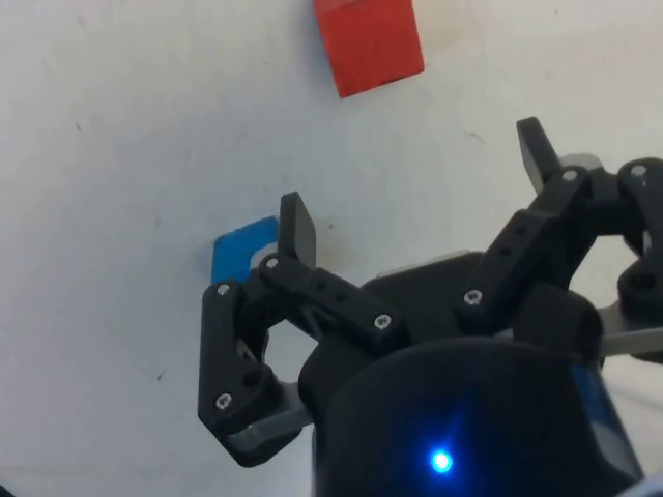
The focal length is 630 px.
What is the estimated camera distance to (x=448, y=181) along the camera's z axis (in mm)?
452

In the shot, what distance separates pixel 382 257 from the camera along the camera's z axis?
494 millimetres

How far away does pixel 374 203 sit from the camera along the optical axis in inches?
18.07

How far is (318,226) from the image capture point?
46.8 centimetres

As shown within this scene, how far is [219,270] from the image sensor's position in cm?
43.6

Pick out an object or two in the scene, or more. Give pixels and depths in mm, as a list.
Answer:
- blue cube (239, 247): 443 mm
- red cube (370, 42): 331 mm

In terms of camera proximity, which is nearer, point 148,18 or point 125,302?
point 148,18

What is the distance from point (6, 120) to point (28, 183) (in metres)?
0.05

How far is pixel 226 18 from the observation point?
365 mm

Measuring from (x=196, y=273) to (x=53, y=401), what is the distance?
205 mm

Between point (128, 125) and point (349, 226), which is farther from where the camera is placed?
point (349, 226)

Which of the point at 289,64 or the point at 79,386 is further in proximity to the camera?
the point at 79,386

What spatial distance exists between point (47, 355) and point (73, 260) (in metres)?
0.11

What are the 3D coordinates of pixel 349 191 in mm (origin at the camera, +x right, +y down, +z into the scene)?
(11, -49, 450)

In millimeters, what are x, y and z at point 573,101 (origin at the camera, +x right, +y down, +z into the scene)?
(158, -104, 419)

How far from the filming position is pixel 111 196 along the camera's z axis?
437 millimetres

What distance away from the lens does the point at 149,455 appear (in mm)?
639

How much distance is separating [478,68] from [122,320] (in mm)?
333
